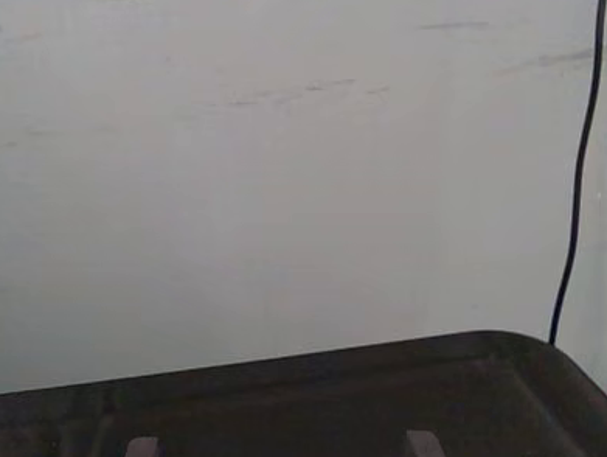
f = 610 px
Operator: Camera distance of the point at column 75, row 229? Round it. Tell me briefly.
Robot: The point at column 75, row 229 is at a depth of 71cm.
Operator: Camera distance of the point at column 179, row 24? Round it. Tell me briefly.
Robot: The point at column 179, row 24 is at a depth of 65cm.
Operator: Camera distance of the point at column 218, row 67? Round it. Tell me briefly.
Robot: The point at column 218, row 67 is at a depth of 67cm.
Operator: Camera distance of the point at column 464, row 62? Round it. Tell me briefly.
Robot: The point at column 464, row 62 is at a depth of 71cm.
